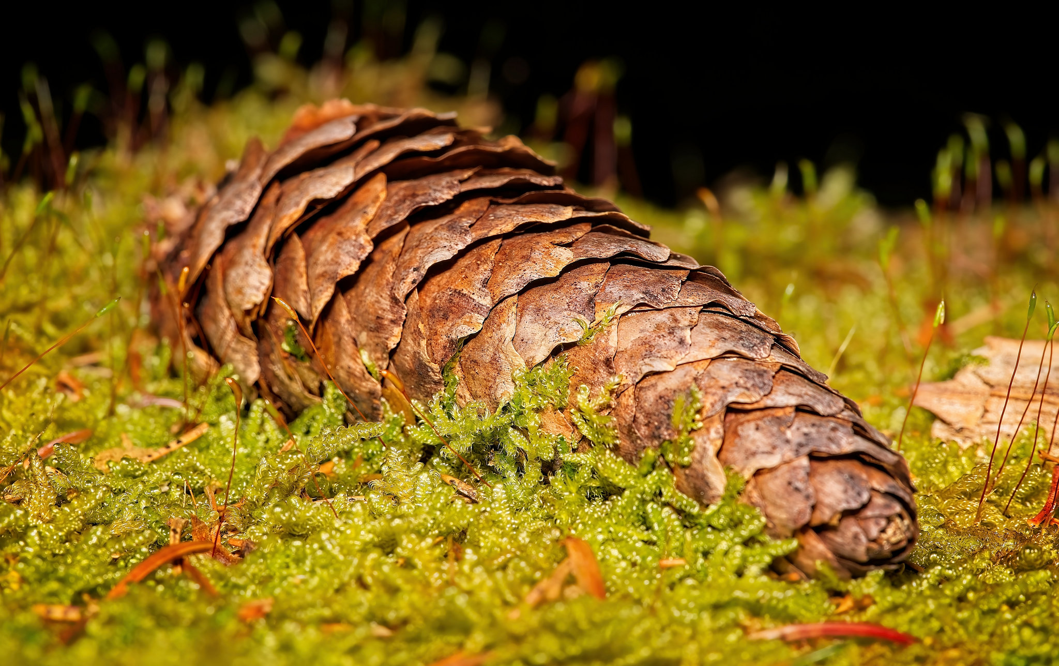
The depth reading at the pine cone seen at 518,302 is 4.1 inches.
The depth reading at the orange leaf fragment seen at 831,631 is 3.4 inches.
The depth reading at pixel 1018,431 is 4.7 inches.
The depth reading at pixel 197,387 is 5.0 inches.
